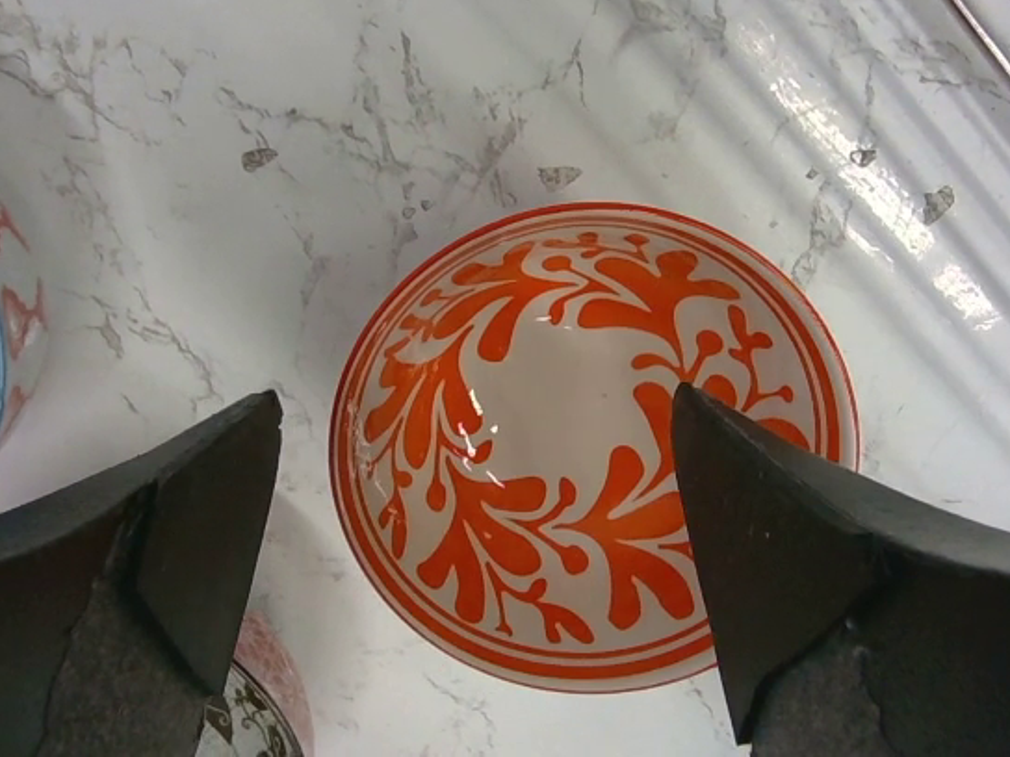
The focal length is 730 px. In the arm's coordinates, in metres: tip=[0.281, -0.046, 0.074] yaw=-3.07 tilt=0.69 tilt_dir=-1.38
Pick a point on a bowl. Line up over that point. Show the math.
Bowl: pixel (505, 492)
Where the gripper would land: (494, 349)
Error right in the image ≈ 0.003 m
Error up in the image ≈ -0.040 m
Image right, in the arm's axes = (cos(yaw), sin(yaw)) = (cos(-3.07), sin(-3.07)) = (-0.997, -0.072)
Image up, in the arm's axes = (-sin(yaw), cos(yaw)) = (0.072, -0.997)
Move = error right · image right + error up · image up = 0.003 · (-0.997, -0.072) + (-0.040) · (0.072, -0.997) = (-0.006, 0.040) m
New position = tip + move = (0.281, -0.046) + (-0.006, 0.040) = (0.275, -0.006) m
Distance to move = √((-0.006)² + 0.040²) = 0.040 m
Lined up before moving (within 0.02 m)? 0.040 ≥ 0.02, so no
